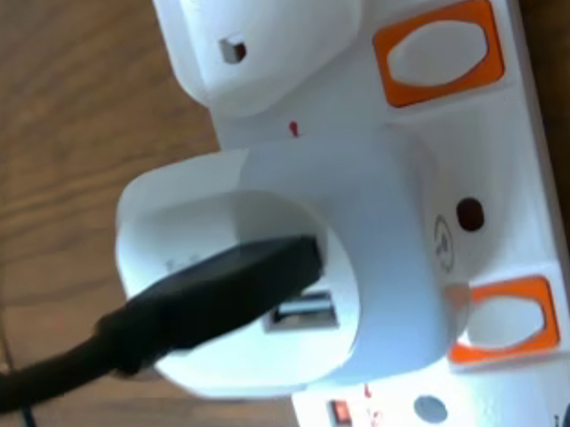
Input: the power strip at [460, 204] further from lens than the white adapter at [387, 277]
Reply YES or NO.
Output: YES
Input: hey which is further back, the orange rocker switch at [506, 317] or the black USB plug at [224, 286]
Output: the orange rocker switch
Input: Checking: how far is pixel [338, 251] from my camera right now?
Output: around 0.094 m
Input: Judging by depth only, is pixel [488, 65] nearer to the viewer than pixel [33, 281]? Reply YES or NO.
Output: YES
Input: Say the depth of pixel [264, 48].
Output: around 0.126 m
